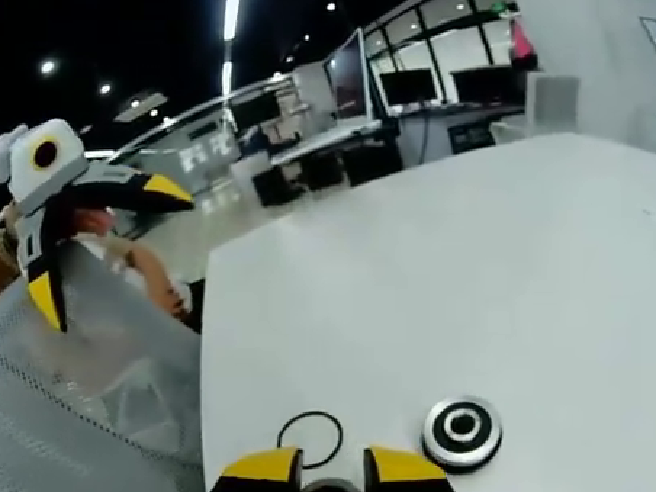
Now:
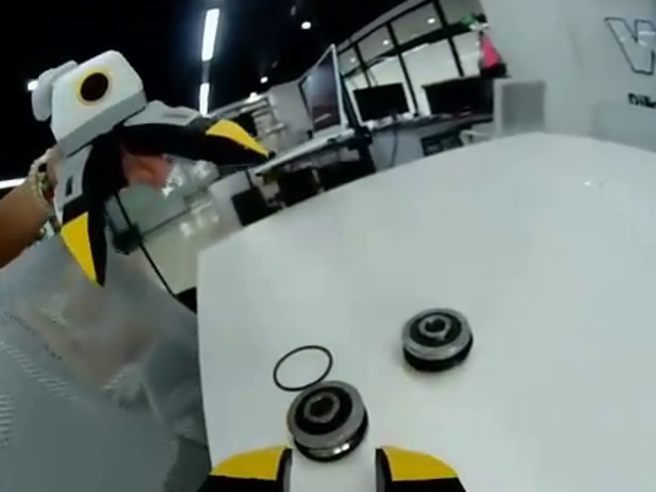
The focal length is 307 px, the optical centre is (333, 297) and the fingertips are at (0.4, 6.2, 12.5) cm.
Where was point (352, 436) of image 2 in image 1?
out of view
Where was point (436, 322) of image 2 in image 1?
[463, 420]
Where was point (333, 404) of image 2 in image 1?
out of view
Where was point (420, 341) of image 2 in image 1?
[443, 442]
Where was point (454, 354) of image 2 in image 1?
[482, 458]
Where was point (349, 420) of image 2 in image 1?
out of view
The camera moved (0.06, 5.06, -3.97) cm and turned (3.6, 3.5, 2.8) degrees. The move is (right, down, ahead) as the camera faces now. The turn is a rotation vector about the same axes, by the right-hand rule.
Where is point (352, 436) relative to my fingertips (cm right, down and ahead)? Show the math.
In image 1: out of view, so can't triangulate
Estimated depth ≈ 13.7 cm
Right of the camera ≈ 0.9 cm
Down from the camera ≈ 6.7 cm
From the fingertips = (right, down, depth) − fingertips = (0.9, 6.7, 13.7) − (0.4, 6.2, 12.5) = (0.5, 0.5, 1.2) cm
If I closed now, would that point be between the fingertips? maybe
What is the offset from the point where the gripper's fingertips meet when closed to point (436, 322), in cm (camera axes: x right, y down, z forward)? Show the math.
In image 1: (463, 420)
Lens distortion: too large to triangulate
Estimated depth ≈ 17.7 cm
Right of the camera ≈ 6.2 cm
Down from the camera ≈ 1.5 cm
From the fingertips = (right, down, depth) − fingertips = (6.2, 1.5, 17.7) − (0.4, 6.2, 12.5) = (5.8, -4.7, 5.2) cm
If I closed now, would that point be between the fingertips? no
